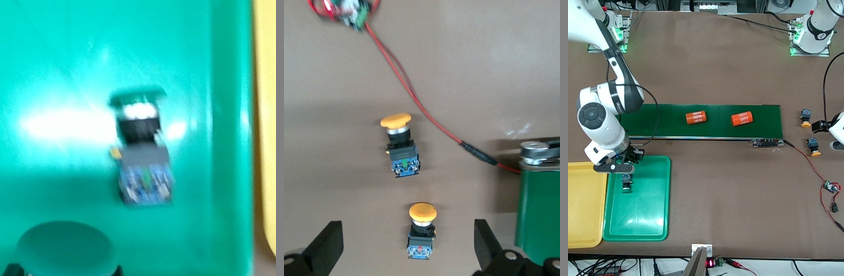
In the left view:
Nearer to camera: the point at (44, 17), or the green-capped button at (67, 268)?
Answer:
The green-capped button at (67, 268).
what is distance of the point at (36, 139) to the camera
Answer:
255 millimetres.
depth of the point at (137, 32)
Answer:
269 millimetres.
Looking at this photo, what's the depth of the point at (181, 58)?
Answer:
273 millimetres.
